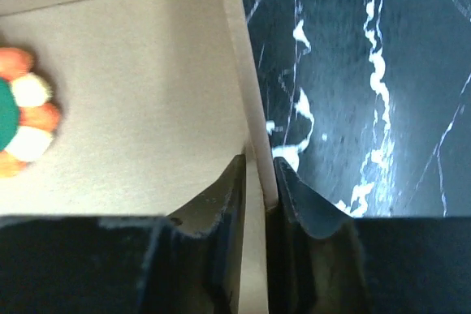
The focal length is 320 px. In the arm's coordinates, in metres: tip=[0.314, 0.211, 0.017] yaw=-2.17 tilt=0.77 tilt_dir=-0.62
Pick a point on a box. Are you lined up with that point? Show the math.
Box: pixel (127, 11)
Spot straight below the gripper: (259, 164)
Error right in the picture: about -0.057 m
Error up in the picture: about 0.069 m
Picture right, in the arm's axes = (cos(yaw), sin(yaw)) = (cos(-2.17), sin(-2.17)) = (-0.564, -0.826)
Picture up, in the arm's axes = (-sin(yaw), cos(yaw)) = (0.826, -0.564)
Move = error right * picture right + error up * picture up = -0.057 * (-0.564, -0.826) + 0.069 * (0.826, -0.564) = (0.089, 0.008) m
New position = tip + move = (0.314, 0.211) + (0.089, 0.008) = (0.403, 0.219) m
Length of the move = sqrt(0.089^2 + 0.008^2) = 0.089 m
Lined up (within 0.02 m)? 0.089 >= 0.02, so no
